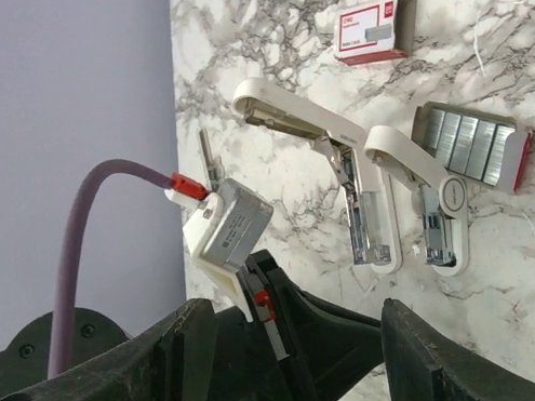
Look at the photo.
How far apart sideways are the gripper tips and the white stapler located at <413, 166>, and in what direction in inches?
2.6 inches right
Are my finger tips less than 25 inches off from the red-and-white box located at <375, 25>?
yep
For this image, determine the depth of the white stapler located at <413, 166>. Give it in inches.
about 11.0 inches
